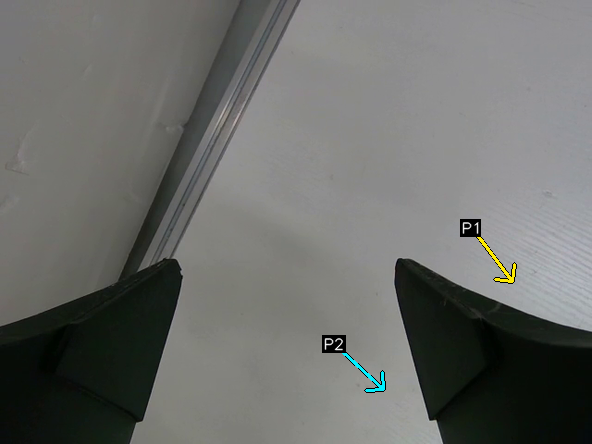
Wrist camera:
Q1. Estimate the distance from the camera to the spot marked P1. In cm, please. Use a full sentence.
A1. The spot marked P1 is at a depth of 25.1 cm.

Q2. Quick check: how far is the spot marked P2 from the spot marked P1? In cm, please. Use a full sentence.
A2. The direct distance between the spot marked P2 and the spot marked P1 works out to 12.2 cm.

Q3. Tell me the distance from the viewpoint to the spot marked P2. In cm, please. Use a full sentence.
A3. As far as I can tell, the spot marked P2 is 27.1 cm from the camera.

